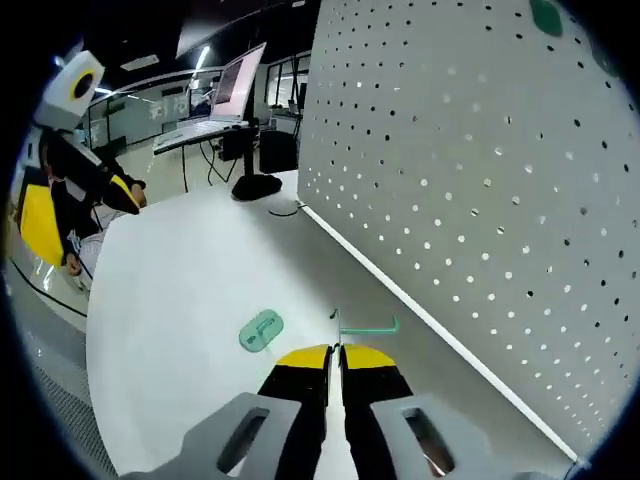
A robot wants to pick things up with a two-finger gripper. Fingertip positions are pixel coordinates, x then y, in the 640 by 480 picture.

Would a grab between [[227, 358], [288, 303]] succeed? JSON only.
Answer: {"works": true}

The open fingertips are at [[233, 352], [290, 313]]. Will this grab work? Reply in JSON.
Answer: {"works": true}

